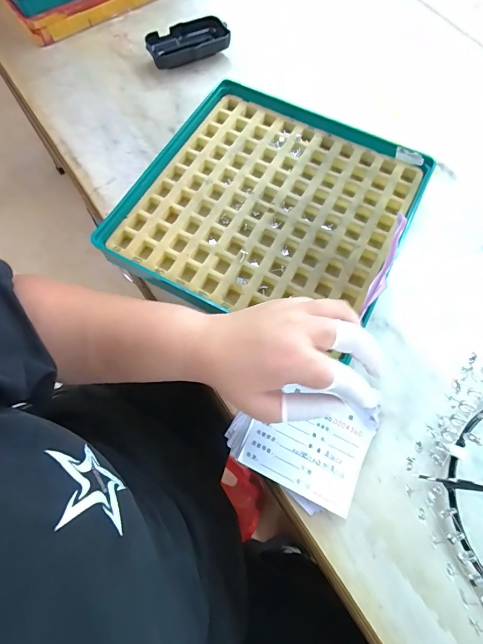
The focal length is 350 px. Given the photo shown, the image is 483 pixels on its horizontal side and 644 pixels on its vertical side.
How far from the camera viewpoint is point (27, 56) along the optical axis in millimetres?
477

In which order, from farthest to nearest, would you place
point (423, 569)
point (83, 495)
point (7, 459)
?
point (423, 569) > point (83, 495) > point (7, 459)

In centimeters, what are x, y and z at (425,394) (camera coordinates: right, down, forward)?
(17.2, 6.7, 32.9)

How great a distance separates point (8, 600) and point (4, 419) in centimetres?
9.0

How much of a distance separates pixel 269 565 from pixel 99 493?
2.382ft

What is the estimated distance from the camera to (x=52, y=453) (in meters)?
0.221

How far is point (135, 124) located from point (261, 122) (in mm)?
157

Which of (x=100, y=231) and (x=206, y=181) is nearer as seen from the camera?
(x=100, y=231)

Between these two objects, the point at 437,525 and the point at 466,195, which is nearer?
the point at 437,525

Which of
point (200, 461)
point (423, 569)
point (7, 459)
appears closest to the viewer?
point (7, 459)

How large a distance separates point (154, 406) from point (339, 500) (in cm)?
40.0

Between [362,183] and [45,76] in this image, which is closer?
[362,183]

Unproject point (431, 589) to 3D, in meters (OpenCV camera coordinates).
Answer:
(0.148, 0.209, 0.275)

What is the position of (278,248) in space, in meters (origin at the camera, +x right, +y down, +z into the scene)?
(0.038, -0.076, 0.361)

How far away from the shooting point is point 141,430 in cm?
60.1

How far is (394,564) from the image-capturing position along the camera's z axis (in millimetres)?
281

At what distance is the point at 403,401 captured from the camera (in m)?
0.328

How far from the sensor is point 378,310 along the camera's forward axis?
355 millimetres

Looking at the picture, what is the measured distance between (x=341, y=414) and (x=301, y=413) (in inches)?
3.35

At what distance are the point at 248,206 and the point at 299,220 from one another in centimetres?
5.6

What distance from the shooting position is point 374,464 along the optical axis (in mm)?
307

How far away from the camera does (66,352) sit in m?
0.283

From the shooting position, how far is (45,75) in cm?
46.4
